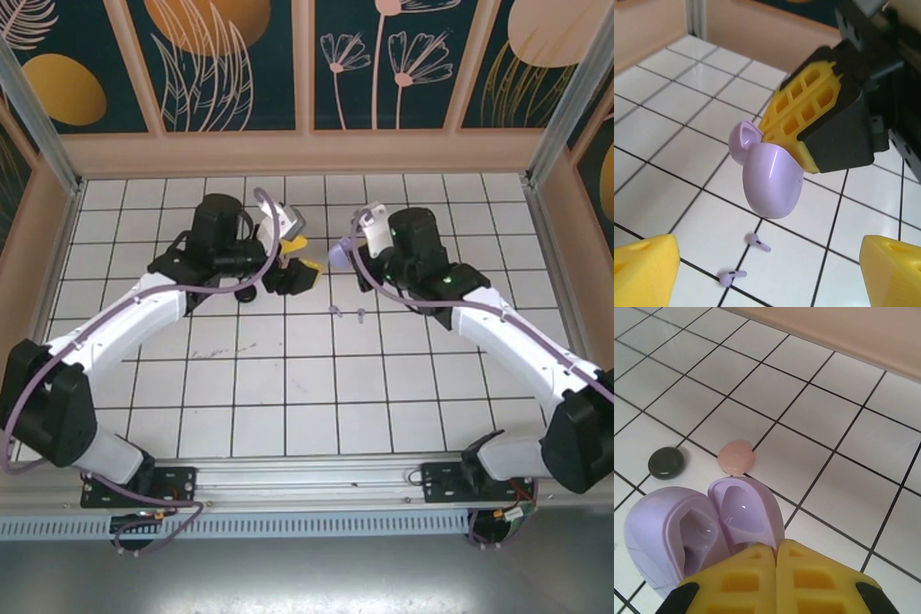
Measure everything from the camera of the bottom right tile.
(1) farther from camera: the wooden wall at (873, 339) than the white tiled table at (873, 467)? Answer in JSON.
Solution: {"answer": true}
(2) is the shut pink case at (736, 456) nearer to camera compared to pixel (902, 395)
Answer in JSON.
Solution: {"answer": true}
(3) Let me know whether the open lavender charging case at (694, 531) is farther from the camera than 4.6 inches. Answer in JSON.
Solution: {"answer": false}
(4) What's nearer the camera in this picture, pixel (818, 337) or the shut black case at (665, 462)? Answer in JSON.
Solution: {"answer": "shut black case at (665, 462)"}
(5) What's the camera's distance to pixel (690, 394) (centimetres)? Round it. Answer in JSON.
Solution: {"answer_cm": 43}
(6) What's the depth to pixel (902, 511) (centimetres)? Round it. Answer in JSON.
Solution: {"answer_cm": 31}
